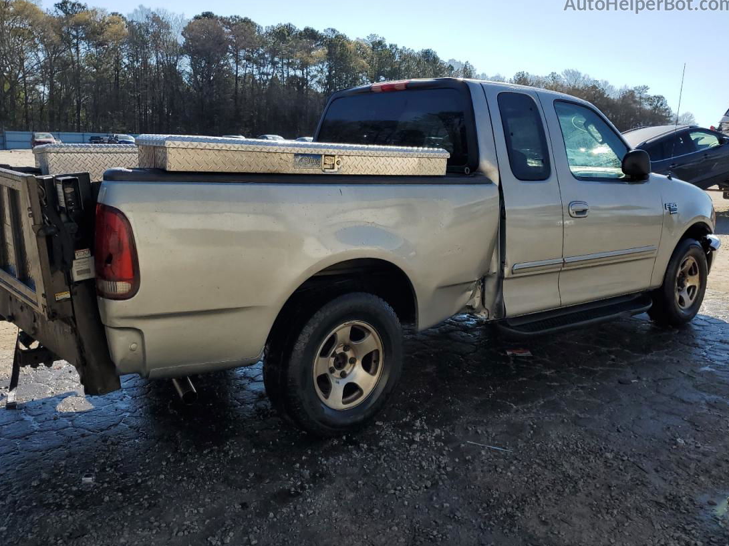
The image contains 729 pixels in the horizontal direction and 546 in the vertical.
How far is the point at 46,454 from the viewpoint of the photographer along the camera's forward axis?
311cm

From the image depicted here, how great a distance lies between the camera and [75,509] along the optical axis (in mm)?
2668

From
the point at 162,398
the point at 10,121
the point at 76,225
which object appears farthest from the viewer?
the point at 10,121

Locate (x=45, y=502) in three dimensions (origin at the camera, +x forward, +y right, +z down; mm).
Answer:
(2704, -1480, 1069)

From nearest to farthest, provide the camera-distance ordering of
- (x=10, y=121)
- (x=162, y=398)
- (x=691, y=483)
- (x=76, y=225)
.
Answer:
(x=76, y=225), (x=691, y=483), (x=162, y=398), (x=10, y=121)

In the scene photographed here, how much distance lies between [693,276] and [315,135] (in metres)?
3.89

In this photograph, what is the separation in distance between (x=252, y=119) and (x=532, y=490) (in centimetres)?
7307

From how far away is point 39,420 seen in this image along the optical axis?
3.49m

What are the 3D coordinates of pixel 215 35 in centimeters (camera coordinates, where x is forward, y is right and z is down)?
(6667, -1703, -2722)

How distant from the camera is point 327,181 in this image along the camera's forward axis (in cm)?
306

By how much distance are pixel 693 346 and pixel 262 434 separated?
3.93 meters

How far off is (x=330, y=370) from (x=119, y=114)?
70.9 meters

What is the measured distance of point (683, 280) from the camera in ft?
18.7

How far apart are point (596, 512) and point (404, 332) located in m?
2.81

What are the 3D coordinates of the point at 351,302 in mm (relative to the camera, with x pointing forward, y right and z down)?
(3242, -71, 160)

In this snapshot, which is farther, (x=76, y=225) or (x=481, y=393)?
(x=481, y=393)

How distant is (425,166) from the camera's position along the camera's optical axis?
349cm

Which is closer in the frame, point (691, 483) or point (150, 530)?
point (150, 530)

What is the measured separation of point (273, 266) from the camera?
287 cm

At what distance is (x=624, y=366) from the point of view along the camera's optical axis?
4718 mm

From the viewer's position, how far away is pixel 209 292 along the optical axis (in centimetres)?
272

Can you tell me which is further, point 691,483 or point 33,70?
point 33,70

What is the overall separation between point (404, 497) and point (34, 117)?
232 feet
